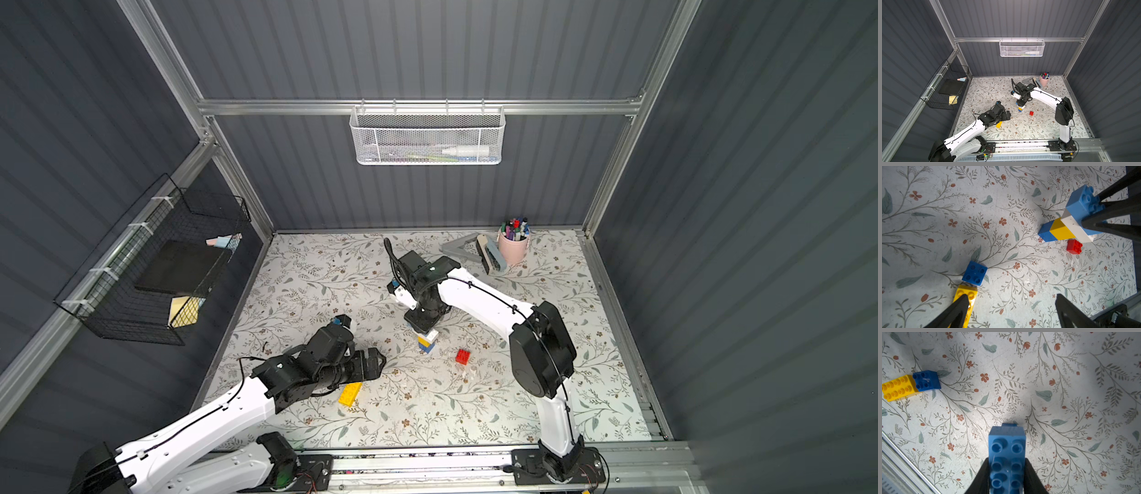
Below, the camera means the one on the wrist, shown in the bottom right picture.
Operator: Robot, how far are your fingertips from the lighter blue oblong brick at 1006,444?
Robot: My estimate: 3.8 centimetres.
